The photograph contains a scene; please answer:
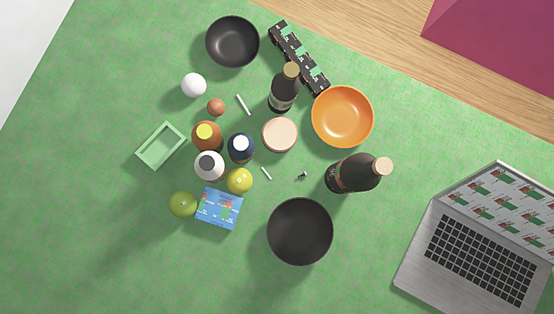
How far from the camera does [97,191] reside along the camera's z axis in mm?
890

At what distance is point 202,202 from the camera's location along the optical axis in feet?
2.886

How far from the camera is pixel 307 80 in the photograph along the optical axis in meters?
0.922

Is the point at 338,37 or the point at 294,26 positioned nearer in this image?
the point at 294,26

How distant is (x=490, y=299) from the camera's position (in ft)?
3.036

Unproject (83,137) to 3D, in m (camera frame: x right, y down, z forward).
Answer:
(-0.443, -0.045, 0.902)

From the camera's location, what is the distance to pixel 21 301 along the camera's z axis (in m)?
0.849

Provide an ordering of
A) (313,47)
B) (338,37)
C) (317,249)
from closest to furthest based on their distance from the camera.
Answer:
1. (317,249)
2. (313,47)
3. (338,37)

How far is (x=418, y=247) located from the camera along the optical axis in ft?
3.037

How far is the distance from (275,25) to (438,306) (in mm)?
761

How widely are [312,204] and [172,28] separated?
21.14 inches

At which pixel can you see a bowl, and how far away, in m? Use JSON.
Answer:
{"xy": [300, 231], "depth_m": 0.914}

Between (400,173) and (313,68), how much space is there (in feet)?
1.089

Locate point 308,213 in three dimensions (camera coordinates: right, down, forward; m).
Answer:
(0.074, 0.132, 0.917)

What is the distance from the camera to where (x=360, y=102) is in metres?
0.953

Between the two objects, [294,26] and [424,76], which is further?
[424,76]

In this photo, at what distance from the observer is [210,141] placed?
80.0cm

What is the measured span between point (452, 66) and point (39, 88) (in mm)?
1739

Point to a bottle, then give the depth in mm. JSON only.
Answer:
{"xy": [207, 137], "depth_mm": 775}
